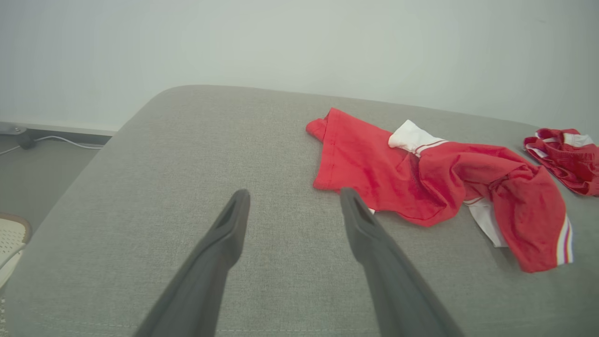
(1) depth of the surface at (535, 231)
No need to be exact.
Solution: 24 cm
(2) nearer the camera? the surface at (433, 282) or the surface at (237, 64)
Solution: the surface at (433, 282)
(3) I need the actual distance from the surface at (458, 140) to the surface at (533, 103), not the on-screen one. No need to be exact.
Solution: 58 cm
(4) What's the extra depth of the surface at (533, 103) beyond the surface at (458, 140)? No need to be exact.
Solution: 29 cm
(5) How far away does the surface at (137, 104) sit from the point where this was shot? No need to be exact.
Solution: 76 cm
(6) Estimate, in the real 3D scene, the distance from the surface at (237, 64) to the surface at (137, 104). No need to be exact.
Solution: 38 cm
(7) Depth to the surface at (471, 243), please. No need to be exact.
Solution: 28 cm
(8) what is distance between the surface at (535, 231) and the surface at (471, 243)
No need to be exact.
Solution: 6 cm
